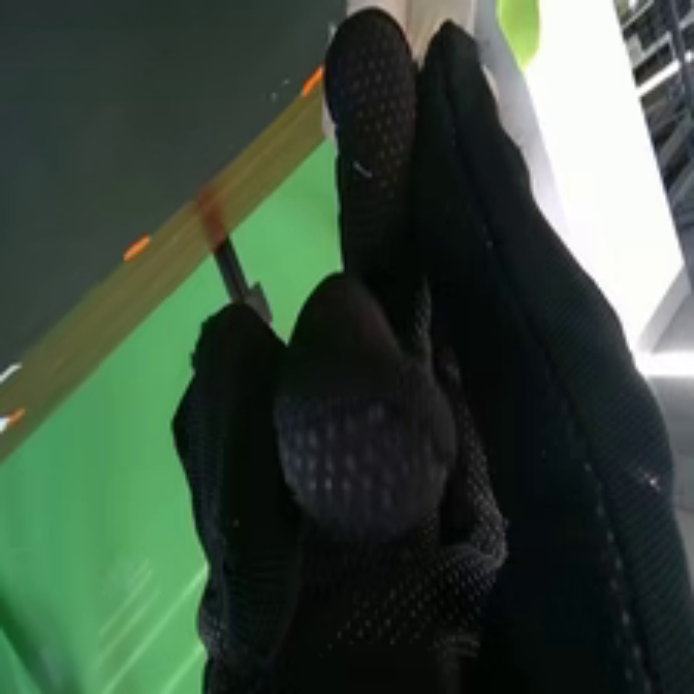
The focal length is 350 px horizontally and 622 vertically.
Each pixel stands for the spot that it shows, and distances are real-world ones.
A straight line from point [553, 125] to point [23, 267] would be 290.4 cm long.
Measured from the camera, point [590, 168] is 254.1 cm away.
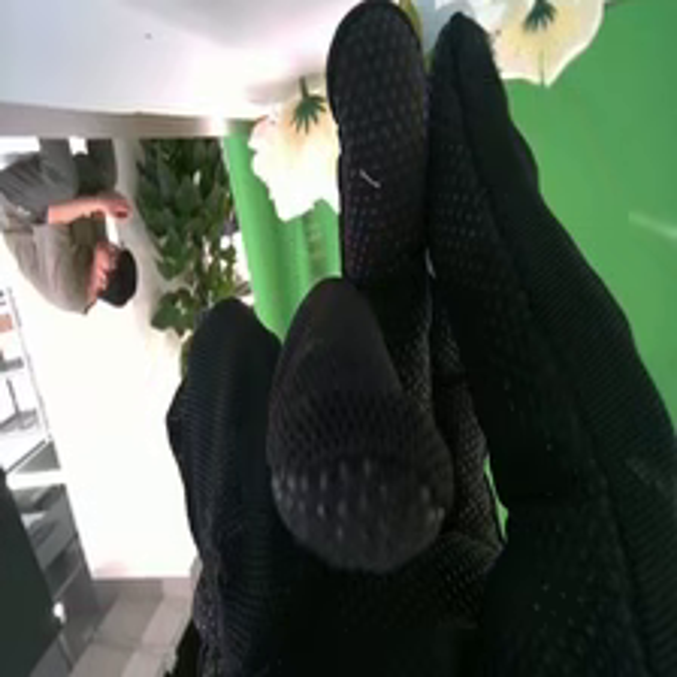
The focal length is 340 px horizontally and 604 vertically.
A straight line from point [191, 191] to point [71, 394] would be 133.8 cm long.
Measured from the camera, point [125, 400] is 269.0 cm away.
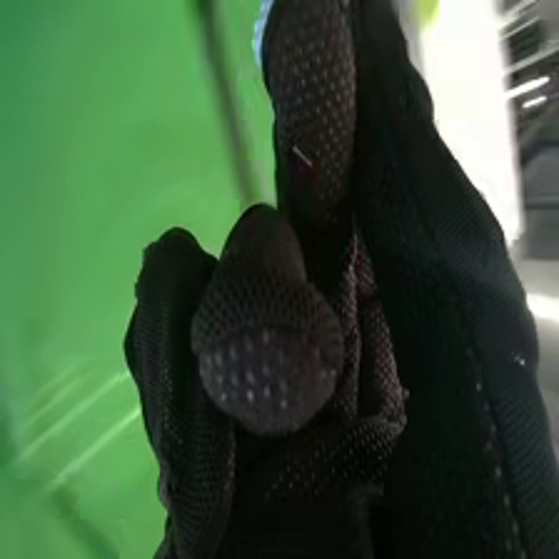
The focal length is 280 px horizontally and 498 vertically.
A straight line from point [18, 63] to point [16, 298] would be 41.2 cm long.
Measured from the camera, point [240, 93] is 108.4 cm away.
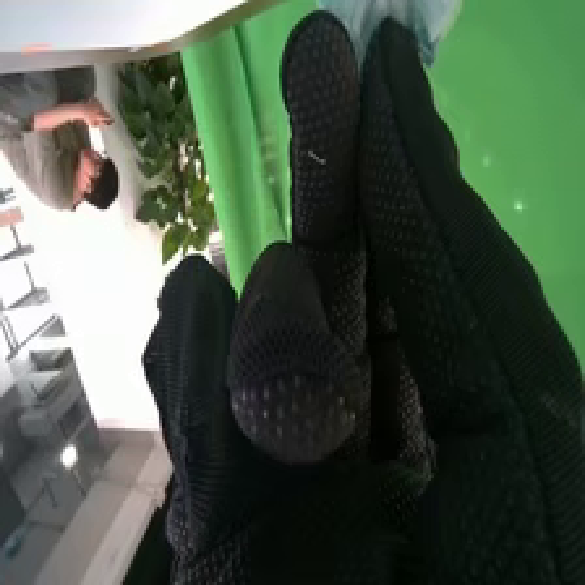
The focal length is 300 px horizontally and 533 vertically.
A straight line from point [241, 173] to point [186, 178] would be 173.4 cm long.
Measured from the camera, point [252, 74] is 115.6 cm away.
